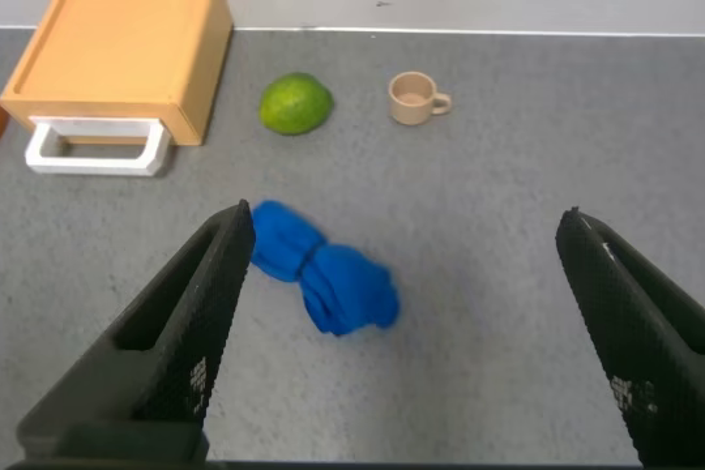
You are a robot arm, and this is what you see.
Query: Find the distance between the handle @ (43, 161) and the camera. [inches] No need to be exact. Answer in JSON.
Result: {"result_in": 18}
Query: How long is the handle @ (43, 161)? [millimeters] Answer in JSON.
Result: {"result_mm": 151}
